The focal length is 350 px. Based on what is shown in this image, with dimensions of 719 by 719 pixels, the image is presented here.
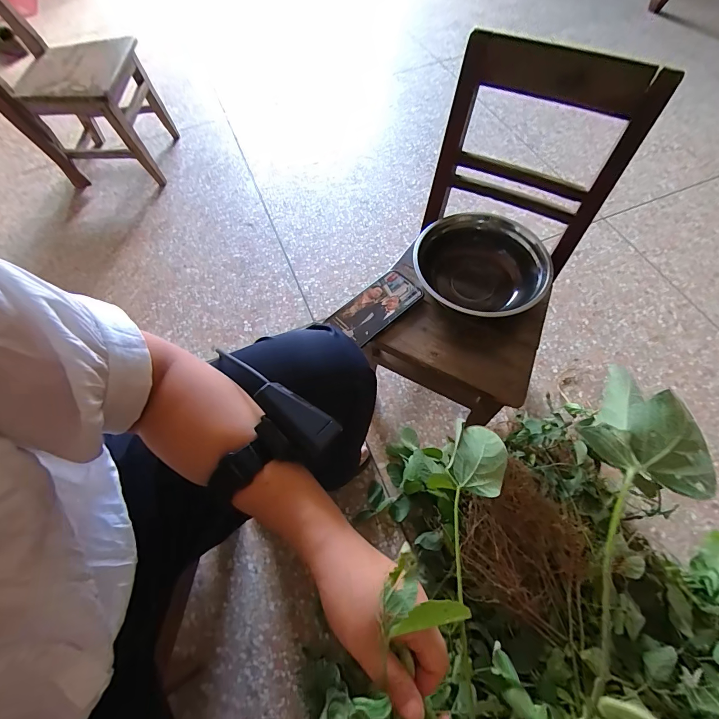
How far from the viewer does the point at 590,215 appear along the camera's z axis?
1.644ft

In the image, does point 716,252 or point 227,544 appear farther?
point 716,252

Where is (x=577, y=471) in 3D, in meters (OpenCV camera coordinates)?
(0.366, 0.188, 0.592)

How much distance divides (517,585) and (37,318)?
621mm

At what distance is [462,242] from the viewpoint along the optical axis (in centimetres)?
59.4

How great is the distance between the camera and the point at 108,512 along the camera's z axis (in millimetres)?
318

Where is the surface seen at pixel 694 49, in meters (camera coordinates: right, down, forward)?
(1.252, -1.160, 1.316)

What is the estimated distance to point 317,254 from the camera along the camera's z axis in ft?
3.168

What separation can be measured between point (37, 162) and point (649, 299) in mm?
1873

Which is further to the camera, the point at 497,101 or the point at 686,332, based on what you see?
the point at 497,101

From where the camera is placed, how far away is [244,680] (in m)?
0.575

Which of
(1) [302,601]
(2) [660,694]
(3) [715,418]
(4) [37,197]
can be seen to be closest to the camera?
(2) [660,694]

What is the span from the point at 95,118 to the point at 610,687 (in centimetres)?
177.2

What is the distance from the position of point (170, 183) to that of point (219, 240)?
11.85 inches

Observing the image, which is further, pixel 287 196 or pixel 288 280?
pixel 287 196

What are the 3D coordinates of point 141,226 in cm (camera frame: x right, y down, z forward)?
(-63.5, -38.7, 102.5)

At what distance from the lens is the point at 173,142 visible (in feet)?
3.970

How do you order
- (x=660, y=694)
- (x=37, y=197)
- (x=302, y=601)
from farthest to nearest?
(x=37, y=197)
(x=302, y=601)
(x=660, y=694)

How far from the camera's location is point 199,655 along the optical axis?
23.25 inches

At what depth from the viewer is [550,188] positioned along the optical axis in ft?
1.687

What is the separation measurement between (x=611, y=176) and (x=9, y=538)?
2.209 feet

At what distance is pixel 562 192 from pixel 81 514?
26.94 inches

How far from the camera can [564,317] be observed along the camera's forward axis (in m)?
0.850
